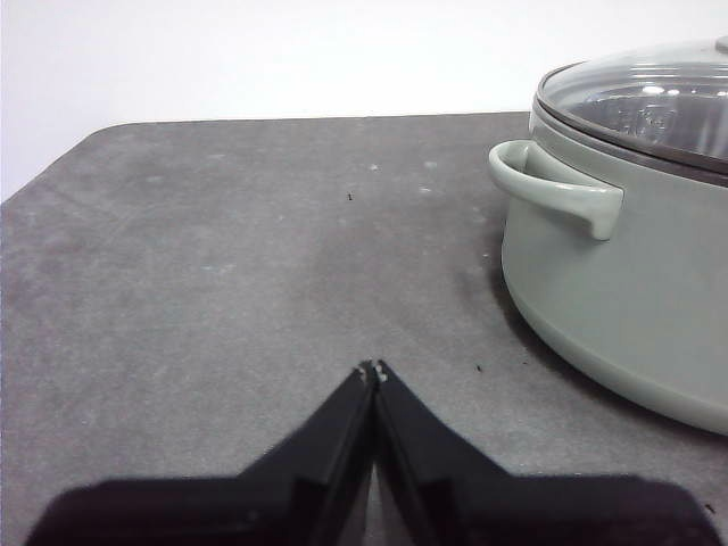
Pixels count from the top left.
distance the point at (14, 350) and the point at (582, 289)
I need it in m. 0.336 m
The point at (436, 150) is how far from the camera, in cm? 62.2 cm
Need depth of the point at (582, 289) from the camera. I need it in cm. 25.1 cm
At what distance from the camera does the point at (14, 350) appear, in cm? 32.3 cm
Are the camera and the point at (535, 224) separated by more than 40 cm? no
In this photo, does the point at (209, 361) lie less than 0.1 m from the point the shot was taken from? no
